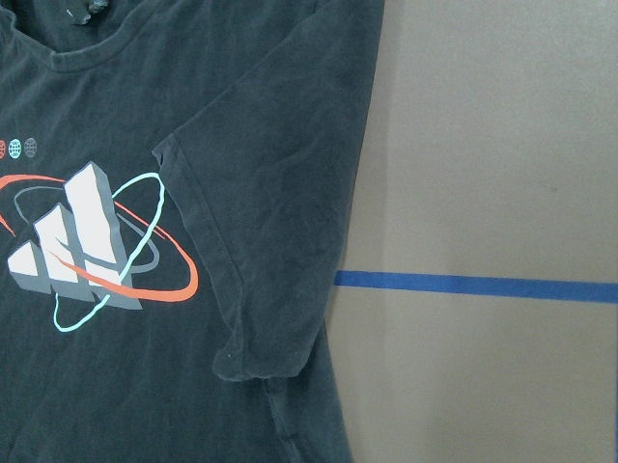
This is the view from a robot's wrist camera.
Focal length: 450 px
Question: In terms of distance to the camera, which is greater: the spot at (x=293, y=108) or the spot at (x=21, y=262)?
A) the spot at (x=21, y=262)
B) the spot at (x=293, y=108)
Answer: A

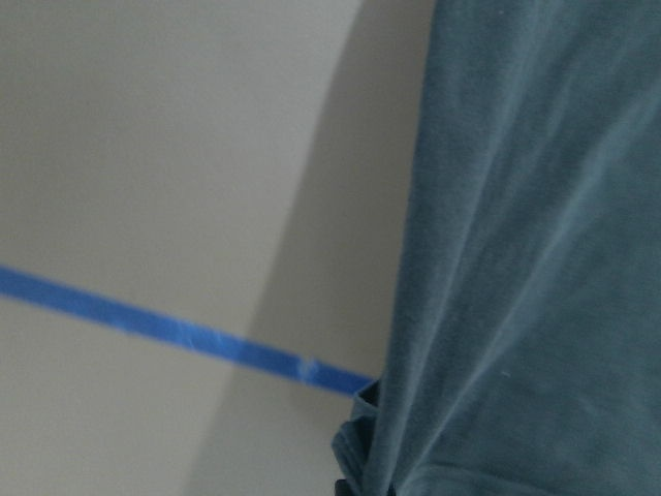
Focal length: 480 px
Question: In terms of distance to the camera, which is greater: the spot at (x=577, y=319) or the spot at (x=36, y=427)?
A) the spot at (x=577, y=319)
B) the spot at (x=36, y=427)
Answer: A

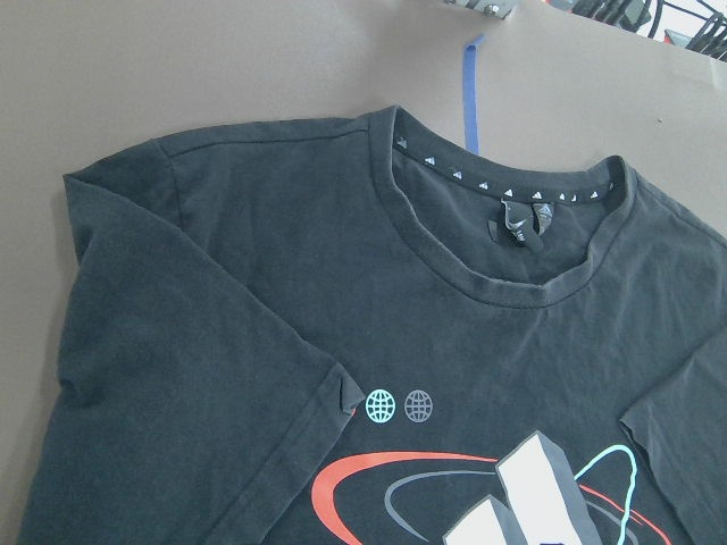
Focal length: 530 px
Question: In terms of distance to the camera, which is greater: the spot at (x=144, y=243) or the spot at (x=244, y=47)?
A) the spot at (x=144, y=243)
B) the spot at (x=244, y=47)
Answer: B

